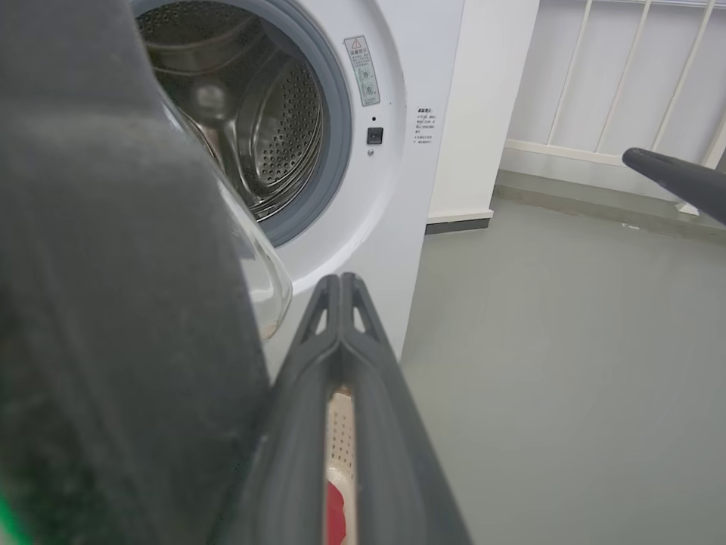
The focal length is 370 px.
depth reading for the spot at pixel (631, 446):
68.2 cm
sensor-to-spot at pixel (682, 387) distance:
80.9 cm
depth of the spot at pixel (389, 297):
65.2 cm
more remote of the spot at pixel (268, 135) and the spot at pixel (543, 167):
the spot at pixel (543, 167)
the spot at pixel (612, 116) vs the spot at pixel (265, 70) nearer:
the spot at pixel (265, 70)
